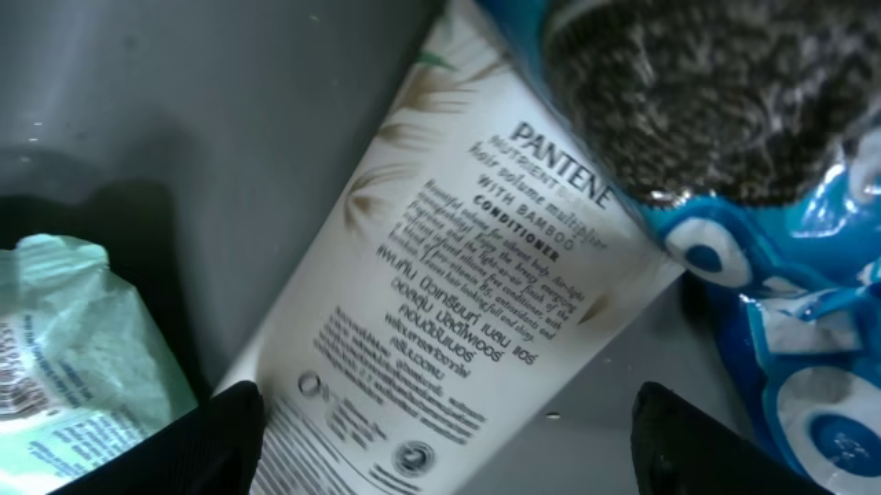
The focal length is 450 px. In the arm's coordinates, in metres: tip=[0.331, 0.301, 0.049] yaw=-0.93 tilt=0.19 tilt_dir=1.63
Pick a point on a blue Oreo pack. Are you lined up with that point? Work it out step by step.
Blue Oreo pack: at (713, 95)
Going straight down, the gripper lands at: (437, 407)
Offset right in the image ≈ 0.039 m
Offset up in the image ≈ 0.064 m
Image right, in the arm's axes = (cos(yaw), sin(yaw)) = (cos(-0.93), sin(-0.93)) = (0.598, -0.802)
Image up, in the arm's axes = (-sin(yaw), cos(yaw)) = (0.802, 0.598)
Move = offset right · image right + offset up · image up = 0.039 · (0.598, -0.802) + 0.064 · (0.802, 0.598) = (0.075, 0.007) m
New position = tip + move = (0.331, 0.301) + (0.075, 0.007) = (0.406, 0.308) m
Length of the move = √(0.075² + 0.007²) = 0.075 m
Lined up (within 0.02 m)? 0.075 ≥ 0.02, so no
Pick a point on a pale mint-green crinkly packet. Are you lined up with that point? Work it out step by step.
Pale mint-green crinkly packet: at (97, 392)
Going straight down, the gripper lands at: (437, 407)
Offset right in the image ≈ -0.088 m
Offset up in the image ≈ -0.009 m, after correcting for the viewing angle (in raw pixels, the point is above the landing spot)
Image right, in the arm's axes = (cos(yaw), sin(yaw)) = (cos(-0.93), sin(-0.93)) = (0.598, -0.802)
Image up, in the arm's axes = (-sin(yaw), cos(yaw)) = (0.802, 0.598)
Move = offset right · image right + offset up · image up = -0.088 · (0.598, -0.802) + (-0.009) · (0.802, 0.598) = (-0.060, 0.065) m
New position = tip + move = (0.331, 0.301) + (-0.060, 0.065) = (0.271, 0.366) m
Length of the move = √((-0.060)² + 0.065²) = 0.088 m
Lined up (within 0.02 m)? 0.088 ≥ 0.02, so no
